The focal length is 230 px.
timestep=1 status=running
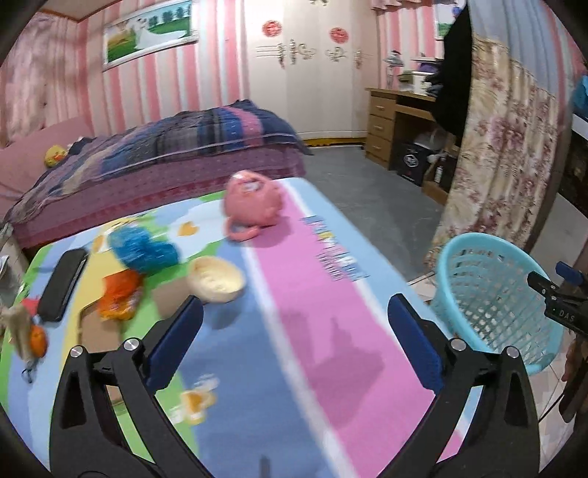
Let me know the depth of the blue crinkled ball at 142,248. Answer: 23.8cm
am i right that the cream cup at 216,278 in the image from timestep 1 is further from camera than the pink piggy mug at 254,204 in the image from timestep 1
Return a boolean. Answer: false
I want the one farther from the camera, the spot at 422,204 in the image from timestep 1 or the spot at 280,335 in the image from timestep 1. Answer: the spot at 422,204 in the image from timestep 1
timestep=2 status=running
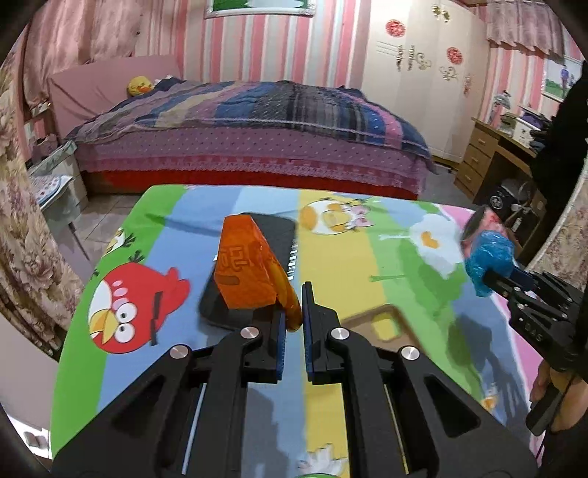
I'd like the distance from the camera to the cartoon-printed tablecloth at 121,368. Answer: 13.7cm
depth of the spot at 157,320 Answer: 18.4cm
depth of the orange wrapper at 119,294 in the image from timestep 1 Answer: 20.7cm
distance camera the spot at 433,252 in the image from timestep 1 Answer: 78.6cm
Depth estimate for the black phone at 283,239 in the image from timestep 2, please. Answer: 26.5cm
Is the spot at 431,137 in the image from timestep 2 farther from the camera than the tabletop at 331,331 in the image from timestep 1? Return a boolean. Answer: true
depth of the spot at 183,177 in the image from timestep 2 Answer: 102.2cm
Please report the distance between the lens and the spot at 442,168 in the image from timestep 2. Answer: 214.1cm
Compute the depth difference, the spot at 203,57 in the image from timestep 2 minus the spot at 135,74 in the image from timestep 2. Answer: 69.1cm
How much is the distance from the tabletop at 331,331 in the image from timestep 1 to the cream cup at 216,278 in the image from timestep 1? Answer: 13.1cm
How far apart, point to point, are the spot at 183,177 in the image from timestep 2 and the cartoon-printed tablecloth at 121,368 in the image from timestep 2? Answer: 105.3cm
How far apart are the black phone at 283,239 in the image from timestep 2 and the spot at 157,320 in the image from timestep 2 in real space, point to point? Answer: 16.7cm
